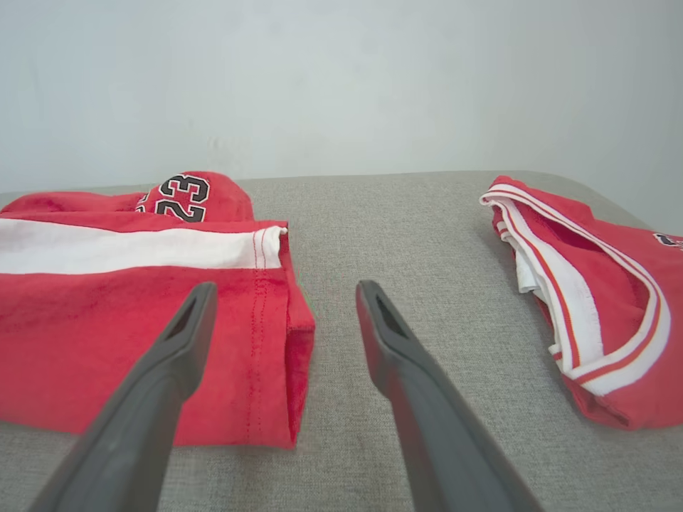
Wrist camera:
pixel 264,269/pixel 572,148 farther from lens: Pixel 572,148.
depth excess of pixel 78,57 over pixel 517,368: 300mm.
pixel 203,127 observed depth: 576mm.
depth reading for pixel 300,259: 271mm.
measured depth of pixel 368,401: 179mm.
